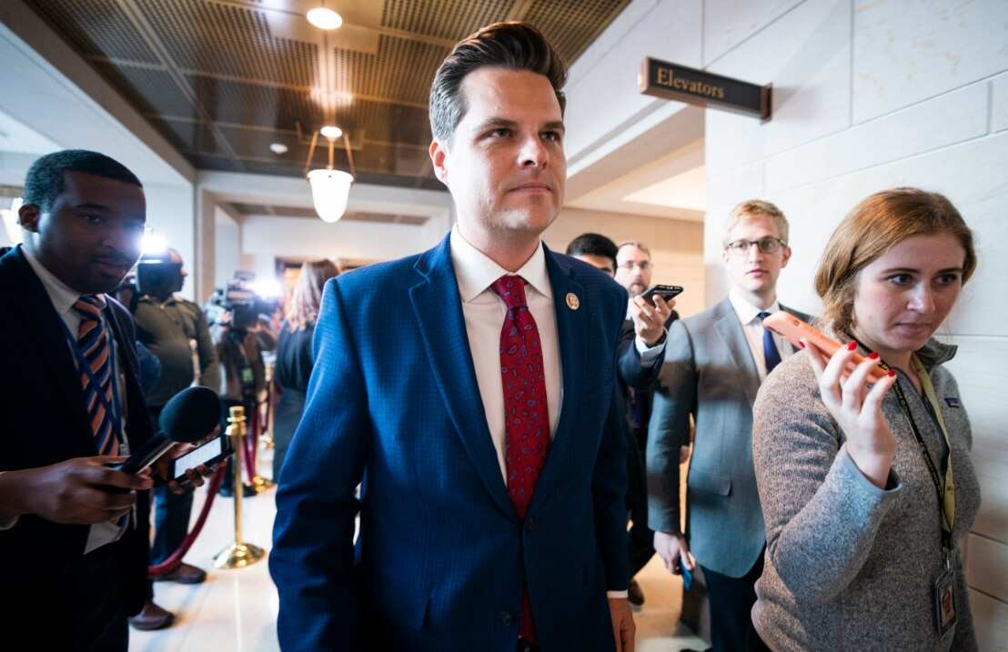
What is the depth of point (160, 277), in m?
3.09
